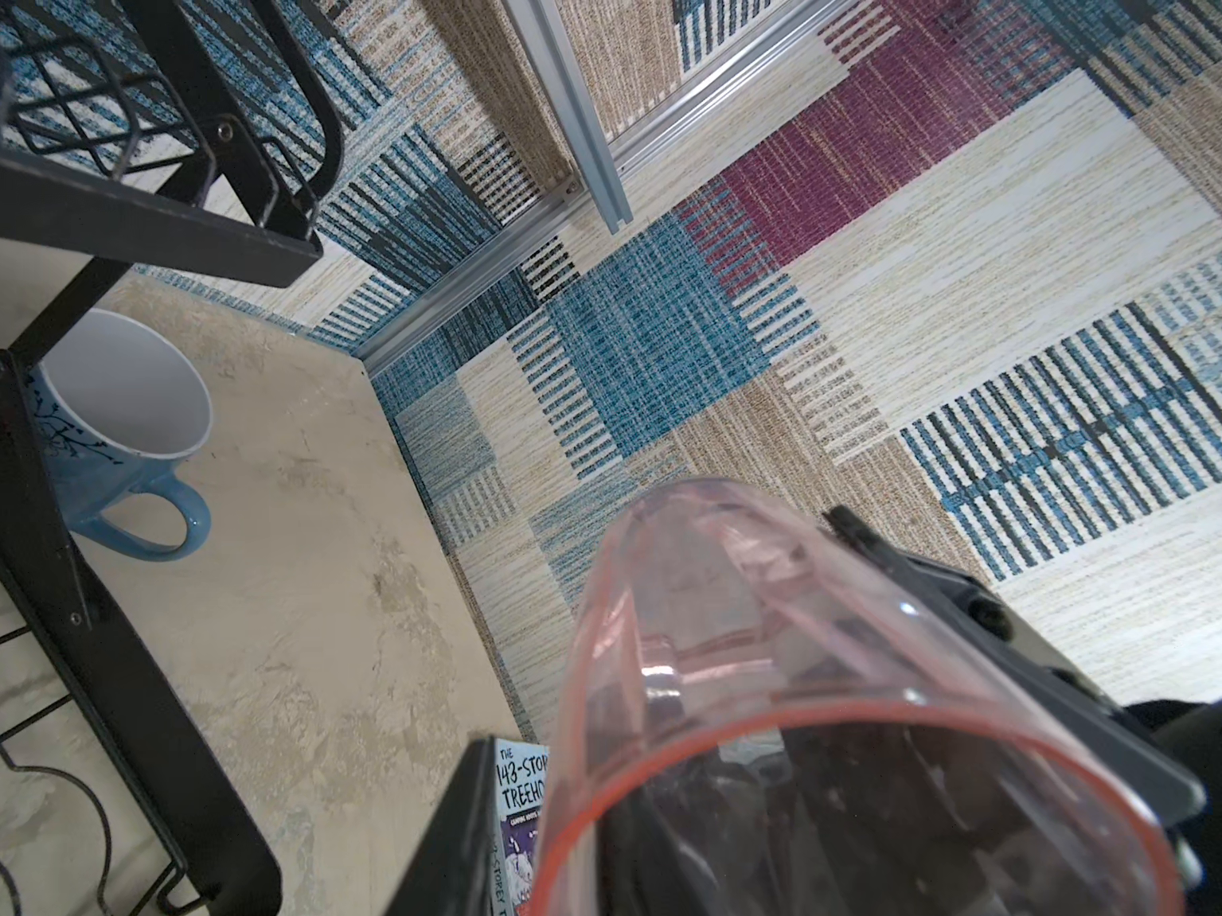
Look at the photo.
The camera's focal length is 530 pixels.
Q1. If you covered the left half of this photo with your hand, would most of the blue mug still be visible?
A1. no

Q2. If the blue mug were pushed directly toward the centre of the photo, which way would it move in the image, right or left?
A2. right

